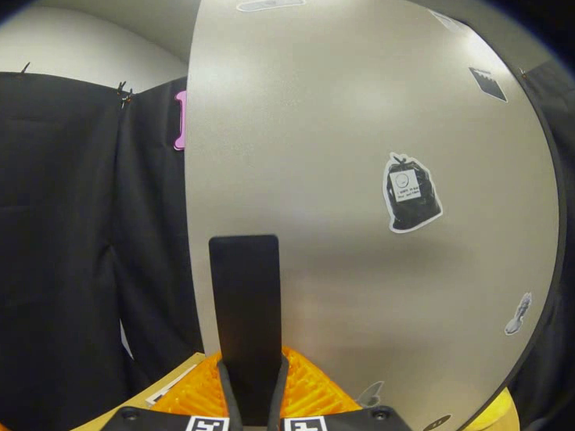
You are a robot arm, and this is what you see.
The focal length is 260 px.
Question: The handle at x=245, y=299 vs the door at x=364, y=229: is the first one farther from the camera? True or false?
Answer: False

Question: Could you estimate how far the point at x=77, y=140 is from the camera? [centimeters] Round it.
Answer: 74 centimeters

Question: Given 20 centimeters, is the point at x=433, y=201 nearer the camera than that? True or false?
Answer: True

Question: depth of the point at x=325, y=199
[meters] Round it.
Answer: 0.15 meters

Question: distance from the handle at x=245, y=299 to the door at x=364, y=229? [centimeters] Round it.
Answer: 9 centimeters

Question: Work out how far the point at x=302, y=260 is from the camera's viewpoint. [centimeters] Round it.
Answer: 15 centimeters

